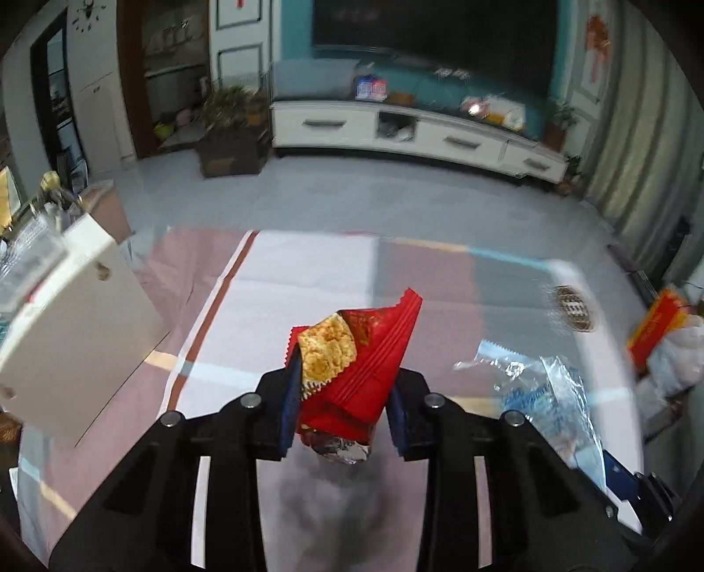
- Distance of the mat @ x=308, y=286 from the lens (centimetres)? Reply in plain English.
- 27 cm.
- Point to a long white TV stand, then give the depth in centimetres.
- x=396, y=128, 140 cm
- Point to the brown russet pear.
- No brown russet pear in view, so I can't say.
